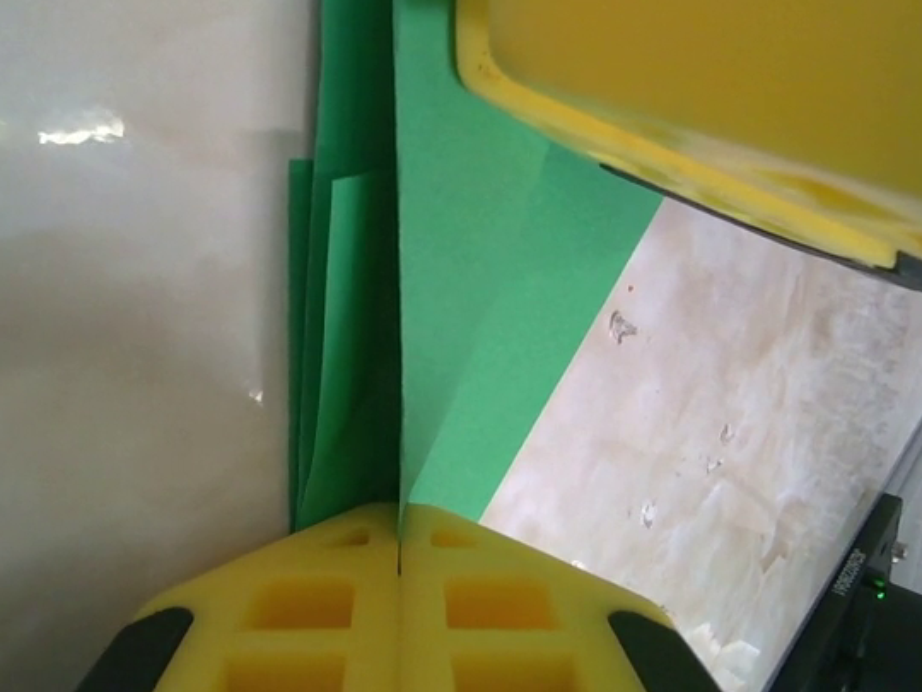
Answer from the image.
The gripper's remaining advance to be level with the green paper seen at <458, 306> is 0.9 centimetres.
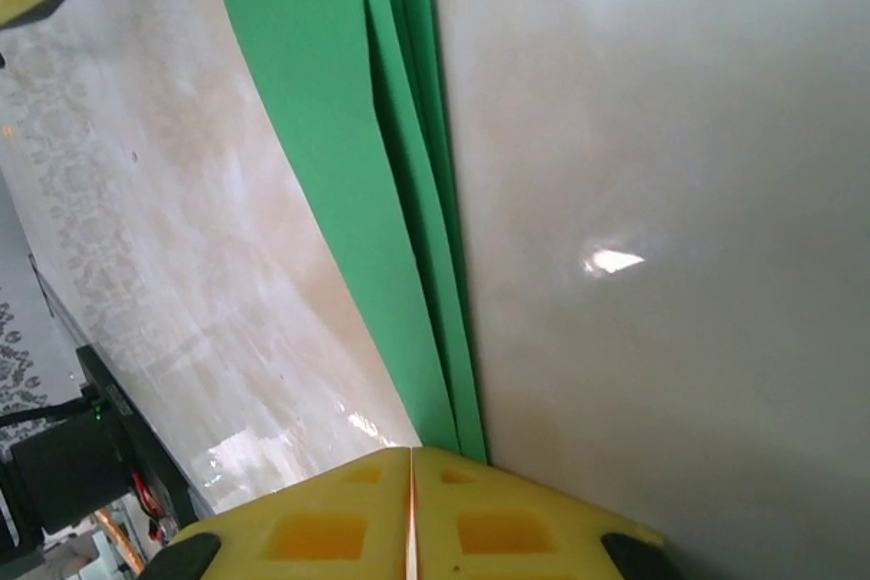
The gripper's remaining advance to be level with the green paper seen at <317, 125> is 1.2 centimetres.
